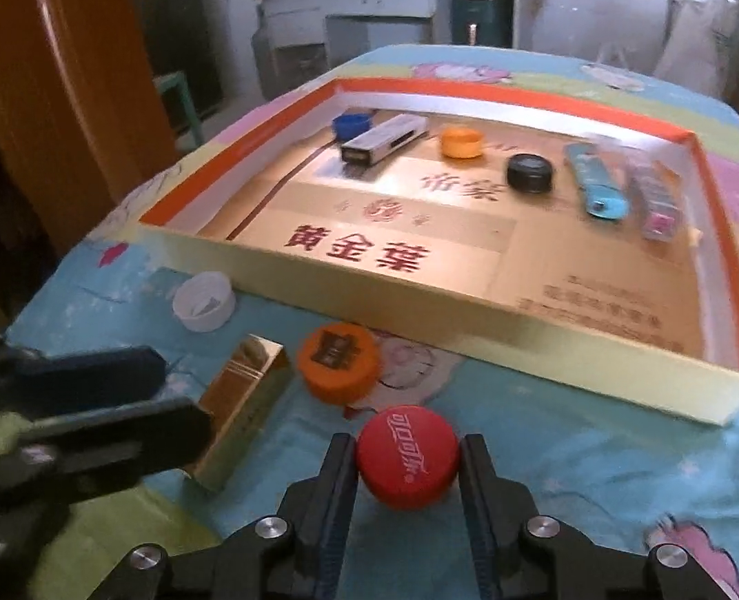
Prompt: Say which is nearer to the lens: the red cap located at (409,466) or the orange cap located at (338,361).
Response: The red cap.

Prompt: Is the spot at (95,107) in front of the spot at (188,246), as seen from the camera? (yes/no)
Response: No.

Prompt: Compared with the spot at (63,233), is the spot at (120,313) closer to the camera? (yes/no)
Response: Yes.

